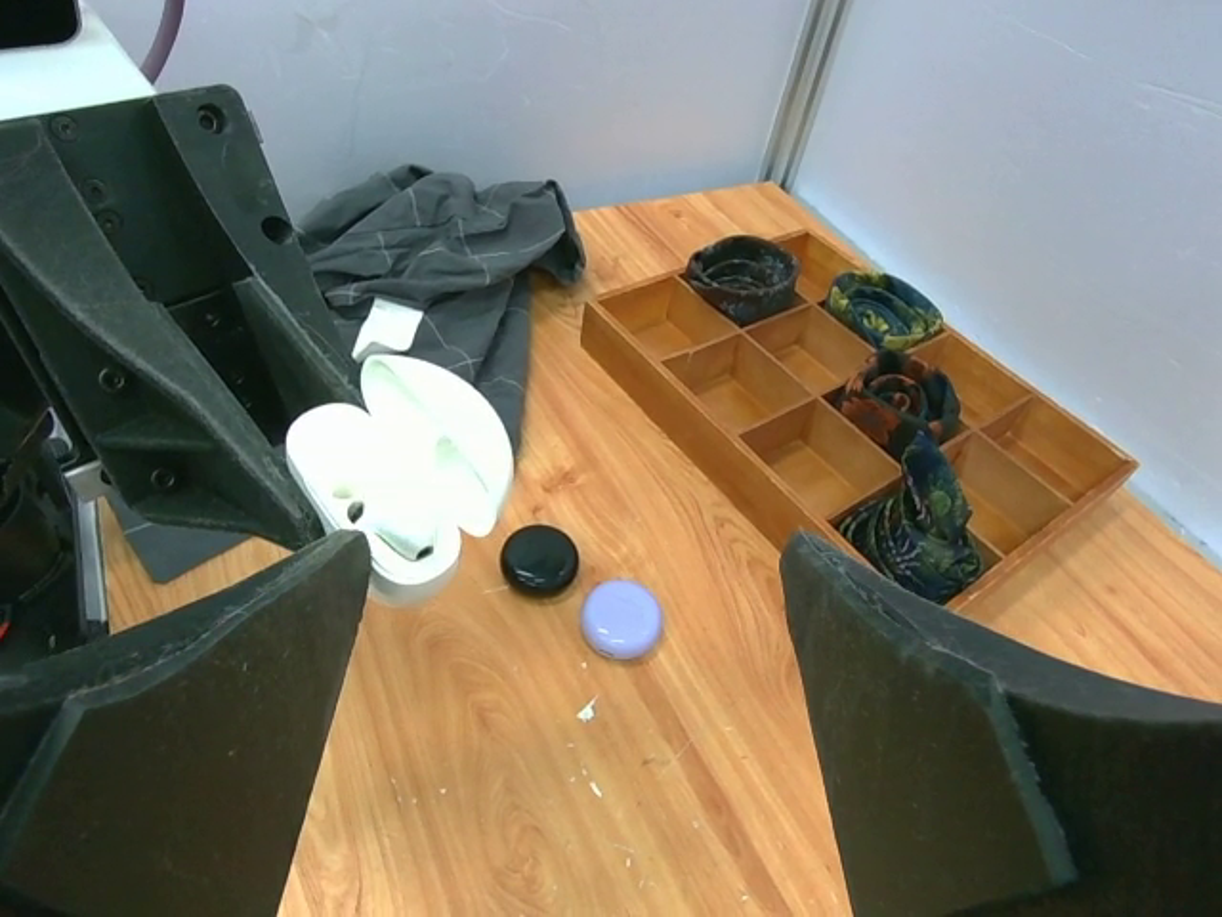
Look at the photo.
the black puck seen at (541, 558) est. width (m): 0.048
the lavender puck seen at (621, 619) grasp width (m): 0.049
the black puck seen at (541, 558) vs the case closest: case
